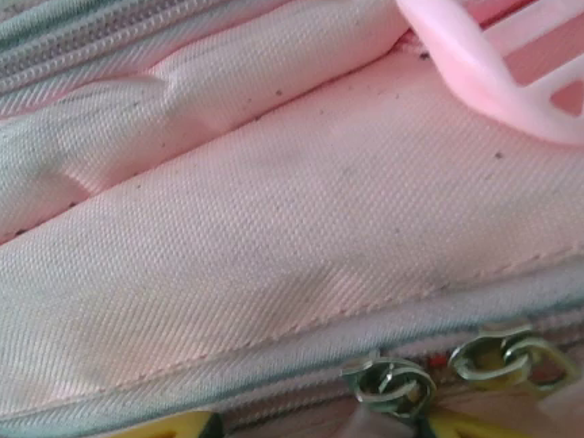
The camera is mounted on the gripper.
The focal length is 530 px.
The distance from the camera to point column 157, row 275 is 3.5 inches.
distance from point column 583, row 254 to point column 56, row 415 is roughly 3.6 inches
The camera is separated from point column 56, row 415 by 3.7 inches.
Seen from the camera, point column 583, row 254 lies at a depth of 3.0 inches.
